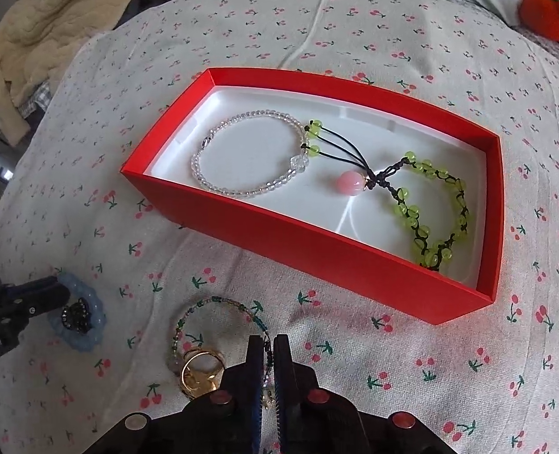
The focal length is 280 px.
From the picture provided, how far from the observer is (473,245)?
0.096 meters

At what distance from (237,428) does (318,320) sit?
7.9 cm

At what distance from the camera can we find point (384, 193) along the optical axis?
12.0 cm

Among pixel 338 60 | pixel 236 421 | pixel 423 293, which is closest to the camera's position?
pixel 236 421

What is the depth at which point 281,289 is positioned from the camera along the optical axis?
0.140 metres

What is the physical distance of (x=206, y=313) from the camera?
0.456ft

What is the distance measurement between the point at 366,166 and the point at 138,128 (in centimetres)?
21.1

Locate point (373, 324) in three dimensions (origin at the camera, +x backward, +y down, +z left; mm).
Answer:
(-123, 47, -47)

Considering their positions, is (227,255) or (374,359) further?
(227,255)

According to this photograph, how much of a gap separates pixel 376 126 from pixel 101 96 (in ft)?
1.234

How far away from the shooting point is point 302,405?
0.066 meters

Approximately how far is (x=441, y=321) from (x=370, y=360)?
0.040 metres

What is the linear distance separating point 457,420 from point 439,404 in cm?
1.5

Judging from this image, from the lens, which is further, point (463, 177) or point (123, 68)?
point (123, 68)

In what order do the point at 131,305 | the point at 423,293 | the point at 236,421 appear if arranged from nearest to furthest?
the point at 236,421
the point at 423,293
the point at 131,305

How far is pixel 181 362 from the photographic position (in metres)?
0.128

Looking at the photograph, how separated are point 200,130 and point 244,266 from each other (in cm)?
8.7

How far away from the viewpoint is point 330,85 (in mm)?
137

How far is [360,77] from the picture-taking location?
0.197 meters

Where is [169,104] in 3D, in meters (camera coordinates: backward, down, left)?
(-0.236, -0.124, 0.104)

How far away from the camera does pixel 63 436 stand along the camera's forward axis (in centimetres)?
10.4

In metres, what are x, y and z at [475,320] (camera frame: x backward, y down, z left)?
(-0.114, 0.045, -0.106)
